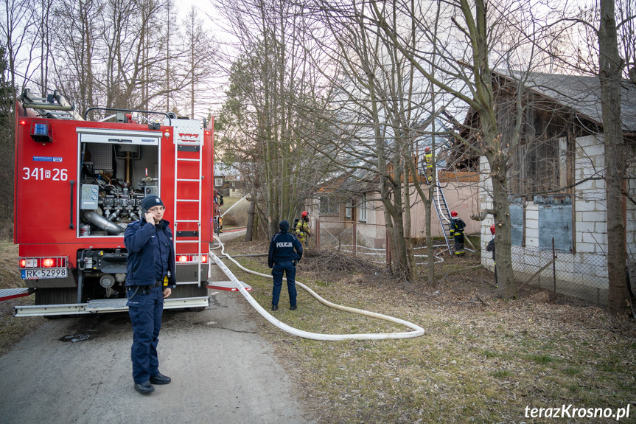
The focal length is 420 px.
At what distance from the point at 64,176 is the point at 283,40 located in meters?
7.23

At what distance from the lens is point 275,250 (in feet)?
24.9

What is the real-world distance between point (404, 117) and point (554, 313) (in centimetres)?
484

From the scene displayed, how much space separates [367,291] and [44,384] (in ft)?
22.1

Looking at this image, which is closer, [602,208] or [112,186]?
[112,186]

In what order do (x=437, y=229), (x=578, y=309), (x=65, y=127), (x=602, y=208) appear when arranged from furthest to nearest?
(x=437, y=229), (x=602, y=208), (x=578, y=309), (x=65, y=127)

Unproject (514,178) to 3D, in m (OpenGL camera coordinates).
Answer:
(5.43, 0.92, -11.55)

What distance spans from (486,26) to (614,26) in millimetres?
2128

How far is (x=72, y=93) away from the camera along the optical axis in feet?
54.0

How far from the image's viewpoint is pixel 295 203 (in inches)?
656

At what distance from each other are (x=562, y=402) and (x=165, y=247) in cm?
417

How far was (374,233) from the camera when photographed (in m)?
20.1

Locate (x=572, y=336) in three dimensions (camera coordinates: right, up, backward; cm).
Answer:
(353, -173, -578)

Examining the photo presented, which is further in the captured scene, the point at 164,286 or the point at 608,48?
the point at 608,48

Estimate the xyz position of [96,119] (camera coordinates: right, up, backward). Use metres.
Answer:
(-9.17, 3.85, -17.28)

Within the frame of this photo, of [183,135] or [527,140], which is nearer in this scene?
[183,135]

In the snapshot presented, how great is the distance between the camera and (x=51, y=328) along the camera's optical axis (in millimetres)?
6578

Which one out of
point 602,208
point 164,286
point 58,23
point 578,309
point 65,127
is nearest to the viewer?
point 164,286

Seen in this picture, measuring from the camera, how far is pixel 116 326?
6.73 m

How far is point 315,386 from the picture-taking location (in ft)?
14.2

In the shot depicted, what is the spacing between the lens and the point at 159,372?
15.0ft

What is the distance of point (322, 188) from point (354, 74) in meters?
5.98

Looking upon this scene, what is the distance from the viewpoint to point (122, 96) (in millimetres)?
17625
